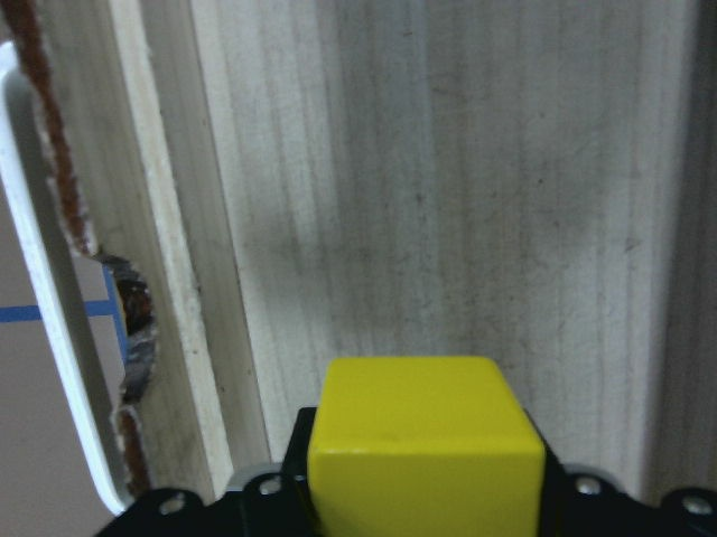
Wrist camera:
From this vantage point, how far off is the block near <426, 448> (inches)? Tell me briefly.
The block near <426, 448> lies at roughly 4.3 inches from the camera.
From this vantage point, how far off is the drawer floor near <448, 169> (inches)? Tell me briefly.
The drawer floor near <448, 169> lies at roughly 7.1 inches from the camera.
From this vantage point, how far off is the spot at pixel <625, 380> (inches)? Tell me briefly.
The spot at pixel <625, 380> lies at roughly 8.1 inches from the camera.
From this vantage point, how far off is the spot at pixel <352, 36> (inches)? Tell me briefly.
The spot at pixel <352, 36> lies at roughly 6.7 inches from the camera.
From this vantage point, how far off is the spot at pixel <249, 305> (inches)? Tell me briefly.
The spot at pixel <249, 305> lies at roughly 7.8 inches from the camera.
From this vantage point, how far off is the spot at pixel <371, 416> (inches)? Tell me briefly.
The spot at pixel <371, 416> lies at roughly 4.7 inches from the camera.
